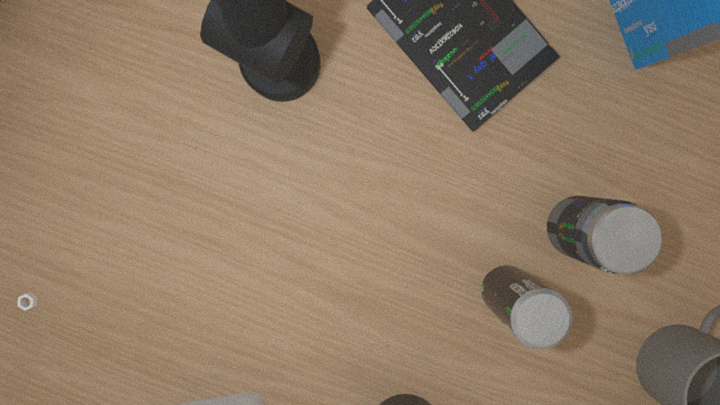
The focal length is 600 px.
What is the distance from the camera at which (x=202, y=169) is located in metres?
0.635

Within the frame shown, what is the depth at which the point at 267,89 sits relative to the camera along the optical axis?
0.596 m

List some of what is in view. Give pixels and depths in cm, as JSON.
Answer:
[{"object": "can", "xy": [527, 307], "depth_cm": 50.7}, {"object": "nut", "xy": [22, 303], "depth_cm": 63.8}, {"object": "book", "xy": [468, 50], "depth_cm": 61.8}, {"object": "jar", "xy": [605, 233], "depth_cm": 51.2}]

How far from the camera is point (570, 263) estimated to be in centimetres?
64.0

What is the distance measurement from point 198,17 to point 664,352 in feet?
1.935

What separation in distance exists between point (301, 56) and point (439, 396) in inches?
15.27

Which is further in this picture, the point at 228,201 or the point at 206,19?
the point at 228,201

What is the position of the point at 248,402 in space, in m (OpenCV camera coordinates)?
(-0.116, 0.208, 0.621)

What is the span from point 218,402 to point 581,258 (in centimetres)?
39.6

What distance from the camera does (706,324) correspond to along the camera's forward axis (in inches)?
24.28

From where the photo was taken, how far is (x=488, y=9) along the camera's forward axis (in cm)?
61.6

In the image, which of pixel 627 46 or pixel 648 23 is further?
pixel 627 46

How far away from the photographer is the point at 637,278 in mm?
641

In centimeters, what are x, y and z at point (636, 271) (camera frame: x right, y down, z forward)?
(23.9, 5.9, 51.4)

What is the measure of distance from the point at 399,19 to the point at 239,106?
0.190 meters

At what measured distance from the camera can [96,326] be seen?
644 millimetres

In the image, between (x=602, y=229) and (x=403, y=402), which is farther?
(x=403, y=402)

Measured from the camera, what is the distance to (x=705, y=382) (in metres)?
0.642
